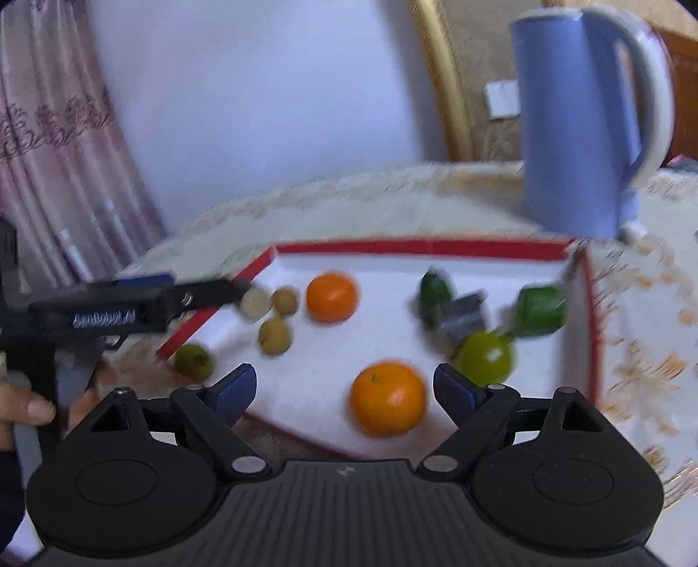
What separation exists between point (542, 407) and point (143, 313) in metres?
0.16

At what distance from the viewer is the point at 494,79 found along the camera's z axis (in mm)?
618

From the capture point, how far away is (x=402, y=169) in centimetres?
59.8

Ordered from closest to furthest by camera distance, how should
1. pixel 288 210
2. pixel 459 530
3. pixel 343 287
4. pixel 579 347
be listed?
pixel 459 530, pixel 579 347, pixel 343 287, pixel 288 210

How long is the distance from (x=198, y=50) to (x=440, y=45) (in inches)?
31.65

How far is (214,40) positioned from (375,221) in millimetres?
960

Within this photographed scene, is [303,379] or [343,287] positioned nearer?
[303,379]

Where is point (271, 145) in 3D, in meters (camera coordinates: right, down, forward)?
(-0.245, -0.481, 0.983)

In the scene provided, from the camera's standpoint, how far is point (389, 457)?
0.16m

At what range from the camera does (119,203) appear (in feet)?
3.71

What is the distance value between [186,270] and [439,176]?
443 mm

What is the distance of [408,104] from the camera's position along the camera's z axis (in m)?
0.80

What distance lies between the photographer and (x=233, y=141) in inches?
39.50

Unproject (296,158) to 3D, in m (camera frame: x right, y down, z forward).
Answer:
(-0.159, -0.428, 0.991)

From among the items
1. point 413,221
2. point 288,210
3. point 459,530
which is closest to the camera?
point 459,530

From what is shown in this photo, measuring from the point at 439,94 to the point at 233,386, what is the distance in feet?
2.70

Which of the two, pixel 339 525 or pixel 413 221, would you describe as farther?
pixel 413 221

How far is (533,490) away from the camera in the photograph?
0.04m

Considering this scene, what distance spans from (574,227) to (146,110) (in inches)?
56.57

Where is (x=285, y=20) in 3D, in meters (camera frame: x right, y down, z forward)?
(-0.178, -0.811, 0.715)

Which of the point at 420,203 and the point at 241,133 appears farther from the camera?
the point at 241,133

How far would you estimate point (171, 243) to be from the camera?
665 mm

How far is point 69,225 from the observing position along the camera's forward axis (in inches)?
35.71
